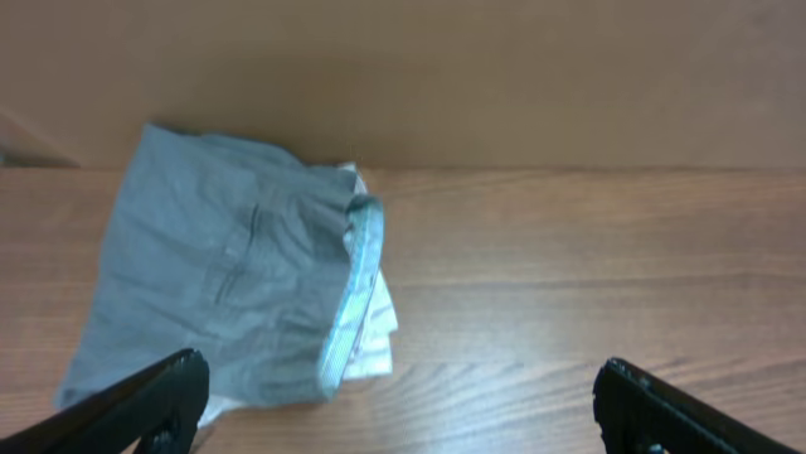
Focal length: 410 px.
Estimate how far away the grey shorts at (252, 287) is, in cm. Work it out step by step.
Physical size ≈ 28.8 cm
Opposite edges: (99, 265), (393, 309)
Apparent size = √((393 - 99)² + (309 - 265)²) = 297 px
Distance = focal length · physical size / apparent size = 410 · 28.8 / 297 = 39.8 cm
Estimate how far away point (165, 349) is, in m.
0.331
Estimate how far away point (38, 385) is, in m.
0.412
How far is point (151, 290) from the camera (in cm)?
36.3
